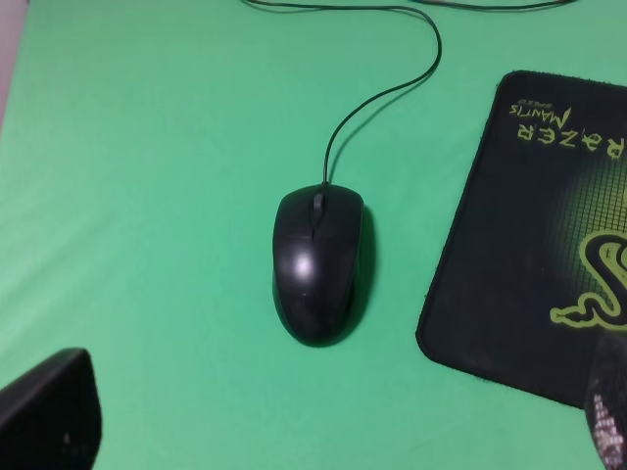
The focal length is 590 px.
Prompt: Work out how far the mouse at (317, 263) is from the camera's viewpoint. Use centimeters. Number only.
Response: 35.8

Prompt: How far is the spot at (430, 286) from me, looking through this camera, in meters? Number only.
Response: 0.380

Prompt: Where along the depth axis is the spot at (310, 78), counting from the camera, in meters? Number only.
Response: 0.496

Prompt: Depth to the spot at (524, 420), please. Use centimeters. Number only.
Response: 33.3

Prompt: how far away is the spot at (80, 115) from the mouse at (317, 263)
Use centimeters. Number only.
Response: 27.7

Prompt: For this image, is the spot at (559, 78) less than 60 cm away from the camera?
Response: yes

